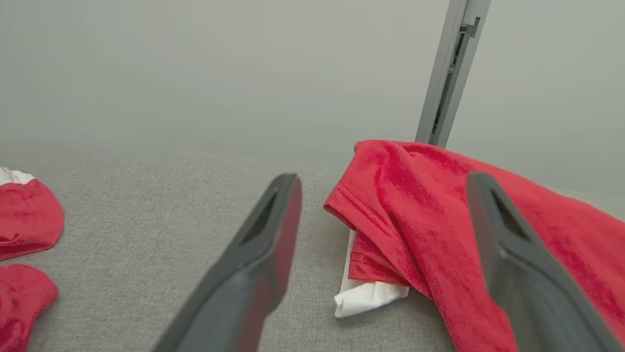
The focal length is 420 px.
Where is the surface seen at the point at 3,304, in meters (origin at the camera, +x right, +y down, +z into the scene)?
(-0.149, 0.063, 0.231)

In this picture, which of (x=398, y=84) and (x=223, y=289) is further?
(x=398, y=84)

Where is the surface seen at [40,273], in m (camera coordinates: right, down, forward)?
(-0.153, 0.055, 0.268)

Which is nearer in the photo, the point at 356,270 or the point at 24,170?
the point at 356,270

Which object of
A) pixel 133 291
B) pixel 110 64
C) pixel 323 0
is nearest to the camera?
pixel 133 291

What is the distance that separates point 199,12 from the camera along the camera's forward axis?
0.675 m

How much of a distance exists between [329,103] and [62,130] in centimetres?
45.8

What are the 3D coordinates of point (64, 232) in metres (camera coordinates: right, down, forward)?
(-0.167, 0.038, 0.318)

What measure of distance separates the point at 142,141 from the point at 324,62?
1.141ft

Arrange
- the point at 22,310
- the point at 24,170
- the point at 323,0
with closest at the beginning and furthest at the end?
the point at 22,310, the point at 24,170, the point at 323,0

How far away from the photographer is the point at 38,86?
751 millimetres

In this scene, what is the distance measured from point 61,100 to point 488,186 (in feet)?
2.679

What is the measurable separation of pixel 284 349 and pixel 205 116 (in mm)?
583

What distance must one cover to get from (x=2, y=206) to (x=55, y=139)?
529 mm

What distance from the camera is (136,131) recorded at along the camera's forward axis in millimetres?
784

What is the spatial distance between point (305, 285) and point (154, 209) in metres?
0.141

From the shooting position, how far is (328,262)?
0.304 m

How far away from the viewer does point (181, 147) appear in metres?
0.792

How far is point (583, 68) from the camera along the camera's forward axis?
673 mm

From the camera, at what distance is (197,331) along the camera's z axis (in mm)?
69

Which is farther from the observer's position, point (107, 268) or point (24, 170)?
point (24, 170)

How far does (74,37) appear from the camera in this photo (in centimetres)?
70.6

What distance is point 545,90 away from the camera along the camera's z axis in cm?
70.0
